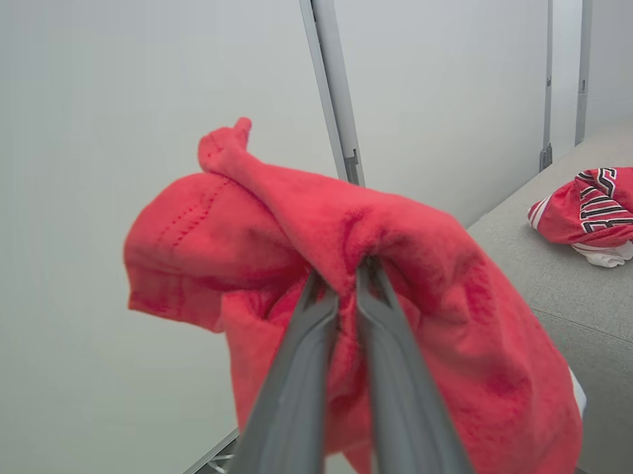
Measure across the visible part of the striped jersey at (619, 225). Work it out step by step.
Physical size ≈ 13.5 cm
Opposite edges: (610, 268), (632, 167)
Apparent size = √((632 − 610)² + (268 − 167)²) = 103 px
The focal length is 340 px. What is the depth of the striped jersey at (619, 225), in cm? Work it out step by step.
Distance = focal length × physical size ÷ apparent size = 340 × 13.5 ÷ 103 = 44.6 cm
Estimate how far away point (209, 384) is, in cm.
60.4
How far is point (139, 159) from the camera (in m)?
0.465
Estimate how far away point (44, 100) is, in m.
0.384
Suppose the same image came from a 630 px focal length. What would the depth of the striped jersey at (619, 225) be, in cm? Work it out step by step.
Distance = focal length × physical size ÷ apparent size = 630 × 13.5 ÷ 103 = 82.6 cm
